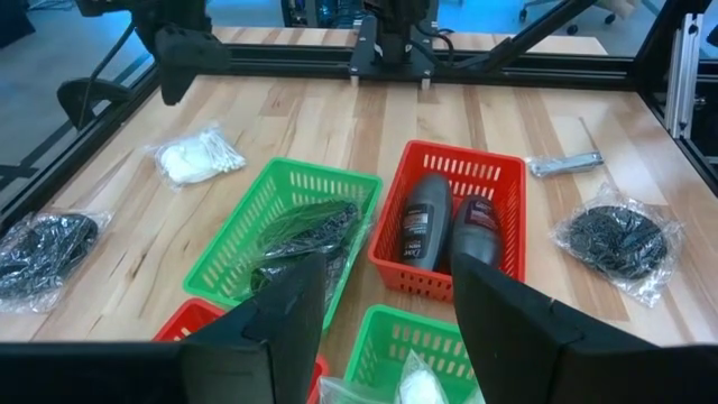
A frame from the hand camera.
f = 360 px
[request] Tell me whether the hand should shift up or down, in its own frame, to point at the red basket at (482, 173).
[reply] Down
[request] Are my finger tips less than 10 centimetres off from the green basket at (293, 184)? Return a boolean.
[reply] False
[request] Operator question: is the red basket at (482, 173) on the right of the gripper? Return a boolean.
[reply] True
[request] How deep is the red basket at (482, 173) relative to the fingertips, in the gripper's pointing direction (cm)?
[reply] 25.5 centimetres
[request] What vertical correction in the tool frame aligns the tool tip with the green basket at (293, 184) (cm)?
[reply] Down by 4.9 centimetres
